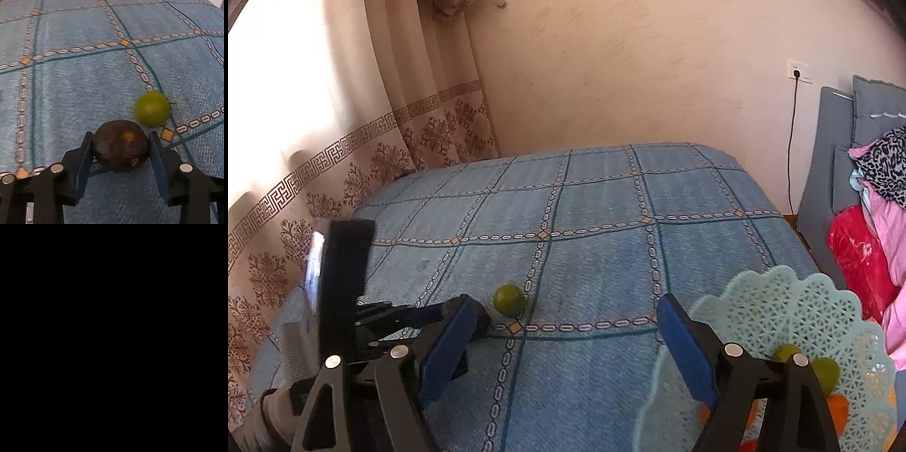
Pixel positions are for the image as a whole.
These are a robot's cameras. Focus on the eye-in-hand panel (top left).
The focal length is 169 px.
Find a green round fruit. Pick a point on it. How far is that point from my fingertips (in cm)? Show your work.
Where the fingertips would meet: pixel (121, 136), depth ≈ 13.1 cm
Green round fruit: pixel (153, 109), depth ≈ 13.1 cm
Forward = object depth − fingertip depth = 13.1 − 13.1 = 0.0 cm
Right of the fingertips ≈ 2.5 cm
Down from the fingertips ≈ -2.2 cm
Distance = √(forward² + right² + down²) = √(0.0² + 2.5² + (-2.2)²) = 3.3 cm
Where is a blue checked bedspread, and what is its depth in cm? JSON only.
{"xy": [68, 82], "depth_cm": 16.4}
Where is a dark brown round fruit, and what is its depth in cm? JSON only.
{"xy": [120, 144], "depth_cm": 10.2}
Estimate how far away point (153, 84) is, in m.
0.17
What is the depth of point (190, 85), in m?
0.18
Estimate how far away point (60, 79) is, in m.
0.17
